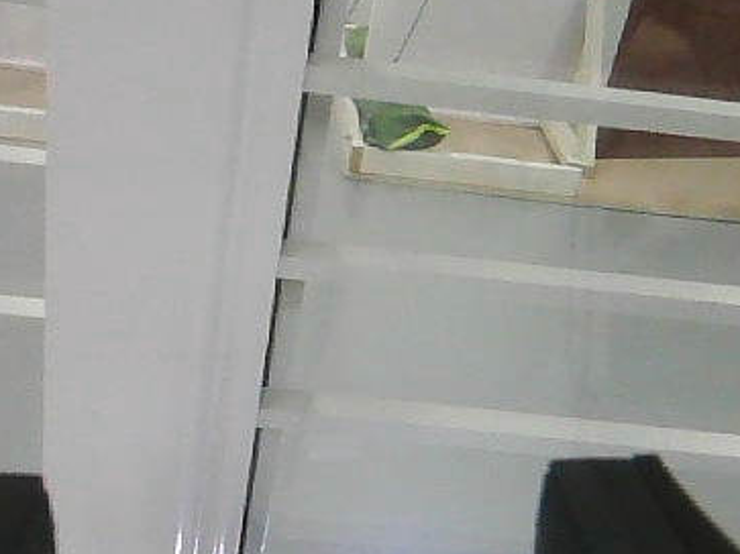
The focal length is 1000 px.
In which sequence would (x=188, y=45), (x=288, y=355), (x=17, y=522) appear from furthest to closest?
(x=288, y=355), (x=188, y=45), (x=17, y=522)

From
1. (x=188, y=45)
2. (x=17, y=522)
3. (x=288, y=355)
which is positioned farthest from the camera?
(x=288, y=355)

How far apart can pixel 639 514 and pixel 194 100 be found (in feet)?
0.803

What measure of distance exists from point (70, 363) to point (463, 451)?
0.169 m

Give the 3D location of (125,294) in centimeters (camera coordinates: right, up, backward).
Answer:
(-8.7, -0.6, -35.0)

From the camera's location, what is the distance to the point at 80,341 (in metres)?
0.357

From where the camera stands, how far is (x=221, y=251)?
1.120ft

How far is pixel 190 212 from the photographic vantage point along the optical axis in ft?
1.103

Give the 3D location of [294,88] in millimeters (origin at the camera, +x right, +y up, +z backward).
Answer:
(-24, 61, -324)

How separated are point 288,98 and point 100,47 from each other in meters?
0.061

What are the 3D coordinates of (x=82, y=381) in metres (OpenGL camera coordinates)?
(-0.106, -0.039, -0.365)

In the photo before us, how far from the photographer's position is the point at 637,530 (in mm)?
101

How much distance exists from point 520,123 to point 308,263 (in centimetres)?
9.3

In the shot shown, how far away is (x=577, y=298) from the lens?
394mm

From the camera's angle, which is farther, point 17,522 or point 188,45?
point 188,45

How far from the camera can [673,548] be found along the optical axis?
9.8cm

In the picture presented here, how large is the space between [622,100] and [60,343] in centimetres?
21.4

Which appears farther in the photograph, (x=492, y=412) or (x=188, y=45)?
(x=492, y=412)

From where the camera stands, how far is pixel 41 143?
34.3 cm

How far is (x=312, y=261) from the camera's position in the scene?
38.0cm

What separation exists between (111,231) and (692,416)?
245mm

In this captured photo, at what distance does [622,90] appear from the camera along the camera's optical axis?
1.150 feet
